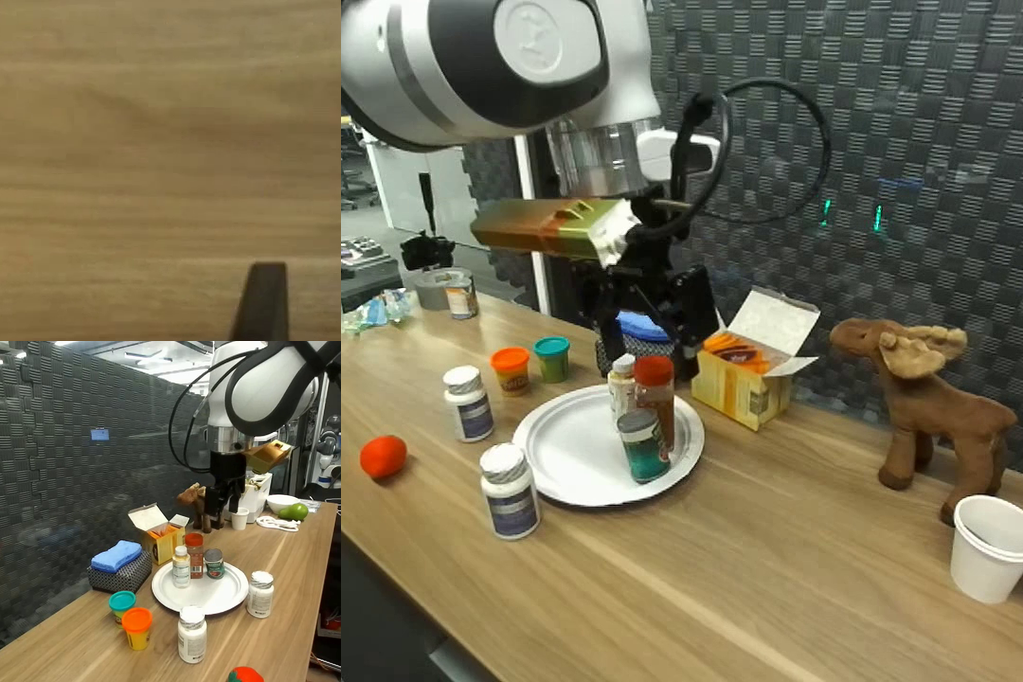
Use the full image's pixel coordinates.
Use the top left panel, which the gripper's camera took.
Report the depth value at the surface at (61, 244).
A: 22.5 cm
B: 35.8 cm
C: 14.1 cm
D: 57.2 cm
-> B
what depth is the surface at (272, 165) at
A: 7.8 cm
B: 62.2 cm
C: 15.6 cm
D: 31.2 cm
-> D
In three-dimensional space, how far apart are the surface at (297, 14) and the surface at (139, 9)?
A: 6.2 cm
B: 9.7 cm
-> A
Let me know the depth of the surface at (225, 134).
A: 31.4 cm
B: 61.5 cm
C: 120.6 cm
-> A
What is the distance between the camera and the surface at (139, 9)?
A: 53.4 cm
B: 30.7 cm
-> B
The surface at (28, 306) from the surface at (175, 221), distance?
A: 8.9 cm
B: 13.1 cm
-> A
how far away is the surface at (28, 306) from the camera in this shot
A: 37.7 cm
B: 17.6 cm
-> A
